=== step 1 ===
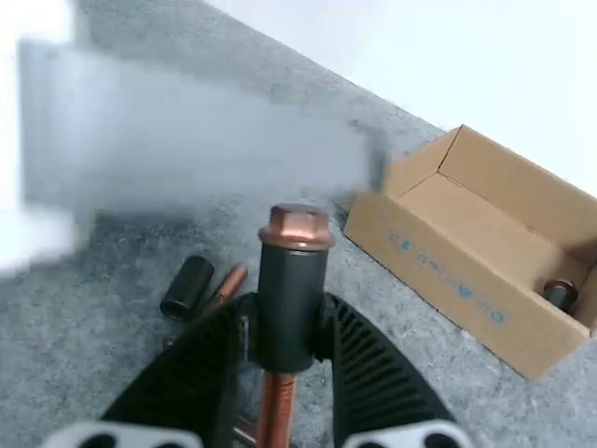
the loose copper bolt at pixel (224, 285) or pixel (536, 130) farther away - Pixel (536, 130)
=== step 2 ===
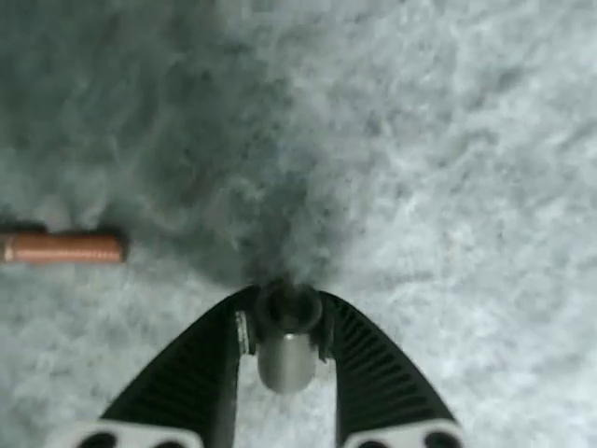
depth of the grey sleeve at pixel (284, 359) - 11.2 cm
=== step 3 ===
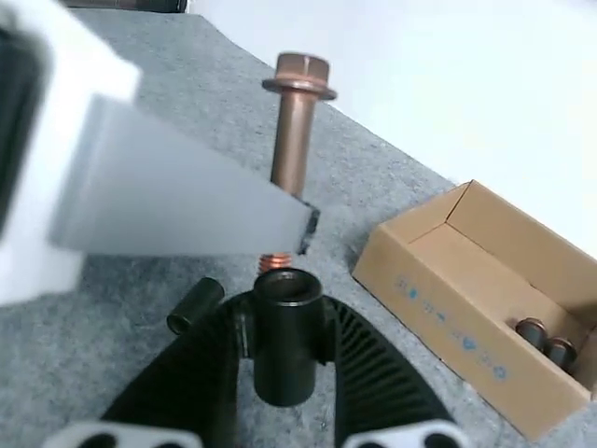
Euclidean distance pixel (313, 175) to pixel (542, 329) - 22.8 cm
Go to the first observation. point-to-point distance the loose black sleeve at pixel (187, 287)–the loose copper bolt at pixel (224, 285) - 2.3 cm
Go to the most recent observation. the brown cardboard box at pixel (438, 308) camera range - 26.3 cm
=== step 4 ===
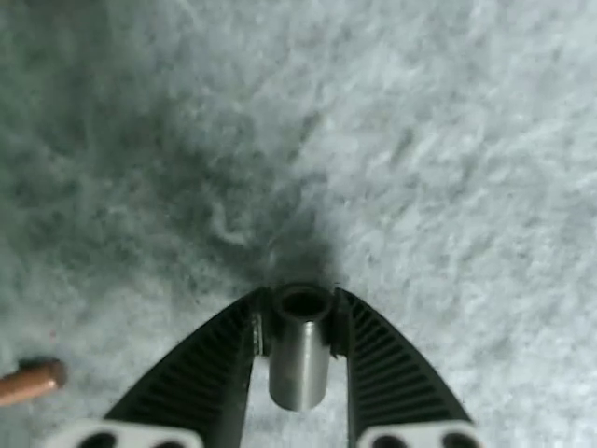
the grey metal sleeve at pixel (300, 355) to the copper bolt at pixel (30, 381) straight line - 8.9 cm
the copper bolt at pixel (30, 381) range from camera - 13.2 cm
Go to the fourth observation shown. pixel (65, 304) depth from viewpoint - 12.8 cm
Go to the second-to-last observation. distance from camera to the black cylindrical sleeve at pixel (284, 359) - 10.9 cm
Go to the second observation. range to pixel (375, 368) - 9.4 cm
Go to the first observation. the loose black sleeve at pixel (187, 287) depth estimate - 22.7 cm
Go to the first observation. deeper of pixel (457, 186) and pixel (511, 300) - Pixel (457, 186)
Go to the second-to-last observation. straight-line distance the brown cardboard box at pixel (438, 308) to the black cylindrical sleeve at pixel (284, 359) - 17.7 cm
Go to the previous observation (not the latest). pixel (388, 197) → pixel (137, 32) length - 41.0 cm
